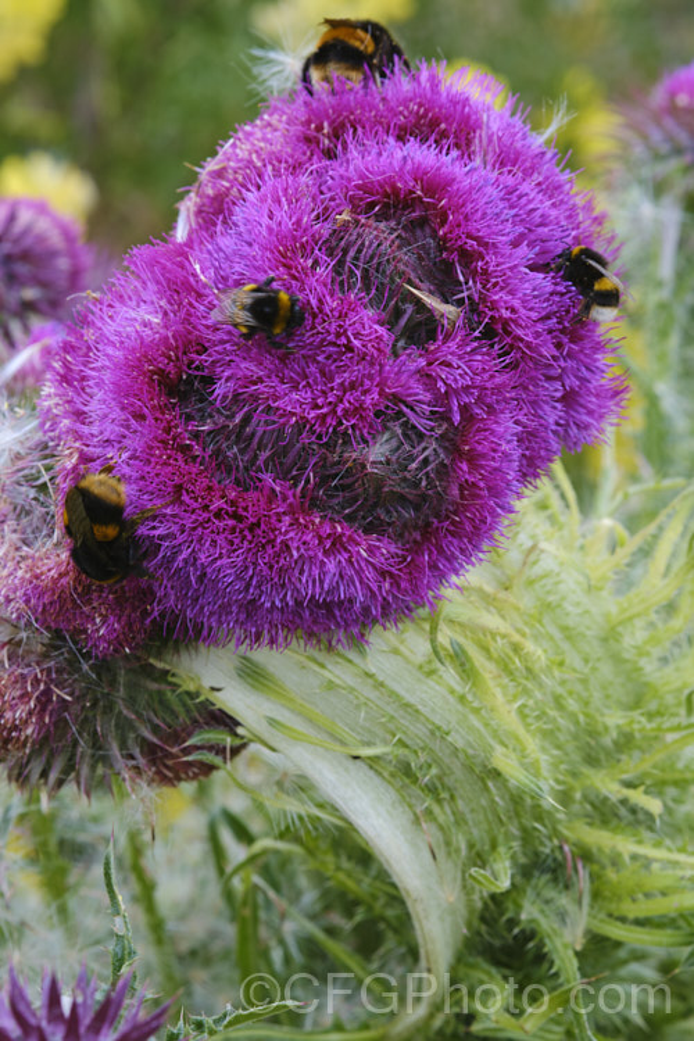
Sanity check: how long is the magenta floret @ (360, 375) really? -> 10.3 cm
What is the distance between the camera and the bumblebee @ (102, 528)? -> 22.0 cm
Give me the range from the camera to the magenta floret @ (360, 375). -> 21.2 cm
